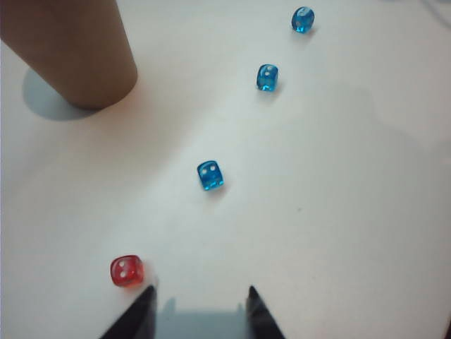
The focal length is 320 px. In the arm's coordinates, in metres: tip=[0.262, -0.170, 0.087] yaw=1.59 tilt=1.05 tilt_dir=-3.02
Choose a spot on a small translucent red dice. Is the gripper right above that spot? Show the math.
Small translucent red dice: pixel (127, 272)
Going straight down, the gripper lands at: (231, 320)
Offset right in the picture ~ -0.046 m
Offset up in the picture ~ 0.018 m
Picture right, in the arm's axes = (cos(yaw), sin(yaw)) = (cos(1.59), sin(1.59)) = (-0.019, 1.000)
Picture up, in the arm's axes = (-sin(yaw), cos(yaw)) = (-1.000, -0.019)
Move = offset right * picture right + offset up * picture up = -0.046 * (-0.019, 1.000) + 0.018 * (-1.000, -0.019) = (-0.017, -0.046) m
New position = tip + move = (0.262, -0.170) + (-0.017, -0.046) = (0.245, -0.216) m
Length of the move = sqrt((-0.017)**2 + (-0.046)**2) = 0.049 m
Lined up (within 0.02 m)? 0.049 >= 0.02, so no
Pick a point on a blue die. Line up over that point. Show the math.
Blue die: pixel (210, 176)
Going straight down, the gripper lands at: (231, 320)
Offset right in the picture ~ -0.010 m
Offset up in the picture ~ 0.065 m
Picture right, in the arm's axes = (cos(yaw), sin(yaw)) = (cos(1.59), sin(1.59)) = (-0.019, 1.000)
Picture up, in the arm's axes = (-sin(yaw), cos(yaw)) = (-1.000, -0.019)
Move = offset right * picture right + offset up * picture up = -0.010 * (-0.019, 1.000) + 0.065 * (-1.000, -0.019) = (-0.065, -0.011) m
New position = tip + move = (0.262, -0.170) + (-0.065, -0.011) = (0.197, -0.181) m
Length of the move = sqrt((-0.065)**2 + (-0.011)**2) = 0.066 m
Lined up before the move (within 0.02 m)? 0.066 >= 0.02, so no
